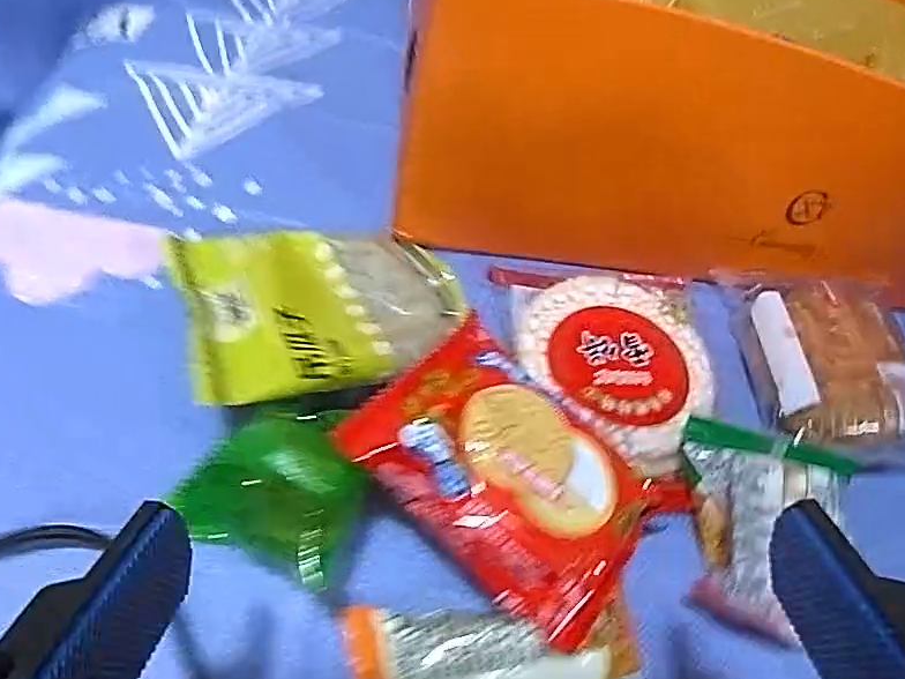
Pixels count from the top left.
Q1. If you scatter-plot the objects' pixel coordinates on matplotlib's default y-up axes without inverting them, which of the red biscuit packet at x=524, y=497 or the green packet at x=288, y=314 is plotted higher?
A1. The red biscuit packet

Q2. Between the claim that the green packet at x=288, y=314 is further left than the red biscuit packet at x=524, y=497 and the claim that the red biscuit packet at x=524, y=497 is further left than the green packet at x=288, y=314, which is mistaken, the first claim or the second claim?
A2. The second claim

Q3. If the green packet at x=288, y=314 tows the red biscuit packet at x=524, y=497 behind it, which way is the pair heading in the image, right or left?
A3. Left

